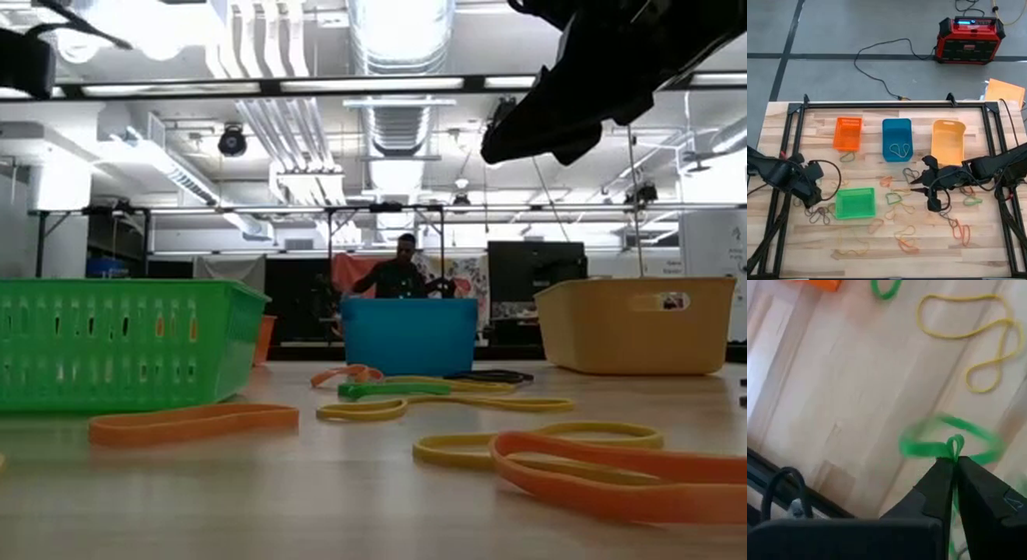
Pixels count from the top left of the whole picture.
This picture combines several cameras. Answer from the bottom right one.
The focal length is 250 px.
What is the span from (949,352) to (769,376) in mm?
179

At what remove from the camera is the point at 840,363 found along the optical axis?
24.5cm

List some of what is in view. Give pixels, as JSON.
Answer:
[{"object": "green band", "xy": [949, 445]}]

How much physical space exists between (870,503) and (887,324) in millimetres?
165

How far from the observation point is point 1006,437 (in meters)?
0.196

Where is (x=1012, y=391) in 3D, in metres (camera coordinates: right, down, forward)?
(0.102, -0.023, 0.192)

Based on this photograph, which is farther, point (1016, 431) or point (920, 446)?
point (920, 446)

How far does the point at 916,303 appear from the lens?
0.710 ft

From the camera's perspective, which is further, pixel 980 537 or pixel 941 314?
pixel 941 314

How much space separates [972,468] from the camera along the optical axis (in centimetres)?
8.7

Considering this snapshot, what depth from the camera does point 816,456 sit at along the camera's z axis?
26.1 cm

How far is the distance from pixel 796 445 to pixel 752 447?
2.06 inches

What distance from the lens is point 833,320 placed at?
0.245 metres

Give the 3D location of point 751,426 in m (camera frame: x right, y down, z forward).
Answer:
(-0.137, 0.007, 0.285)

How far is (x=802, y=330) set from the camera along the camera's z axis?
0.844 feet

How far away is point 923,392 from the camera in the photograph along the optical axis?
219 millimetres

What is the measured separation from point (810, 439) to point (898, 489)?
0.100 m

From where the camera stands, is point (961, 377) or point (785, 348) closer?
point (961, 377)
